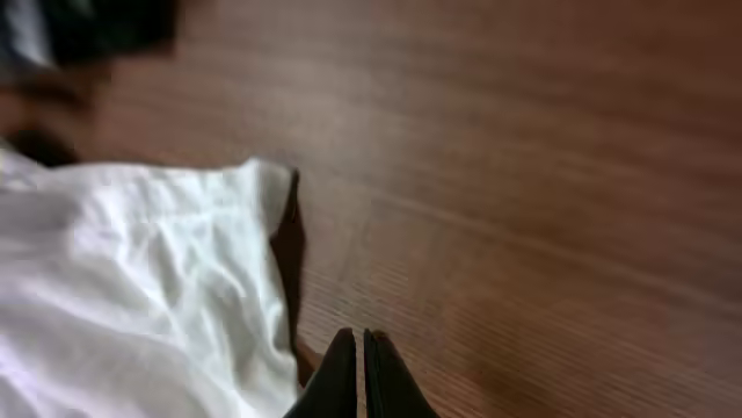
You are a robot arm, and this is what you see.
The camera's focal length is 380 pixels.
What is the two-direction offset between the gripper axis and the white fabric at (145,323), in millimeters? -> left by 102 millimeters, down by 48 millimeters
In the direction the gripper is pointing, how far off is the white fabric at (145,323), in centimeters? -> about 6.2 centimeters
